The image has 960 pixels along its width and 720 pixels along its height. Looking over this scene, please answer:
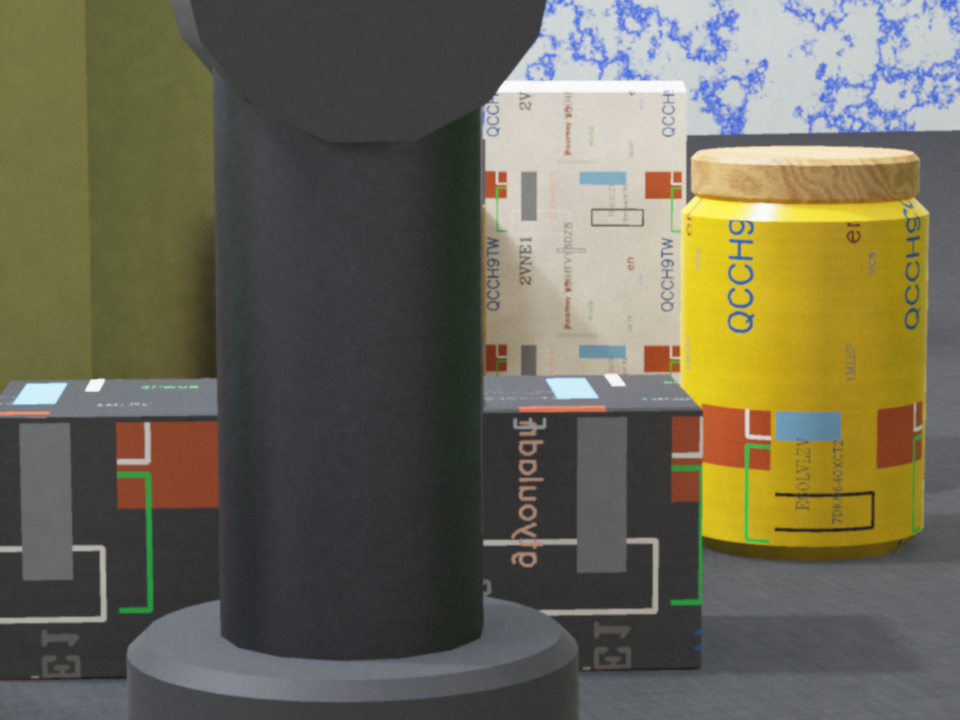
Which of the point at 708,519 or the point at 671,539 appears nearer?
the point at 671,539

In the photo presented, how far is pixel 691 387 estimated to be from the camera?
3.169 feet

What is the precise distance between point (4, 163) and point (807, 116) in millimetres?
2931

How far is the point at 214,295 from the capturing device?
1.078m

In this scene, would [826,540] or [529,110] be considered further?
[529,110]

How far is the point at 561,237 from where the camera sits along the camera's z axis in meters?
1.075

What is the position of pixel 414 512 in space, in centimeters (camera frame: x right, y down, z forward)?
(-1.5, 3.5, 66.2)

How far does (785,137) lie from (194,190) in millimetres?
2644

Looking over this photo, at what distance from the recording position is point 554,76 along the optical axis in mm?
3627

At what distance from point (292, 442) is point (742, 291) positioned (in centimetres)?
31.5

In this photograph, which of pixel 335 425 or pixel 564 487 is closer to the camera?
pixel 335 425

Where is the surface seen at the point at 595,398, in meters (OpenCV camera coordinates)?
(0.032, 0.011, 0.809)

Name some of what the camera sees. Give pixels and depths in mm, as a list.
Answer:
- jar (807, 348): 937 mm

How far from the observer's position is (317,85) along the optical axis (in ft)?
2.069

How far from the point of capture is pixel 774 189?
0.937 metres

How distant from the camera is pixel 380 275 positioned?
0.652 m

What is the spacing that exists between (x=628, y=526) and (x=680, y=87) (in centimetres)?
33.3

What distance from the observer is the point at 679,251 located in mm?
1073
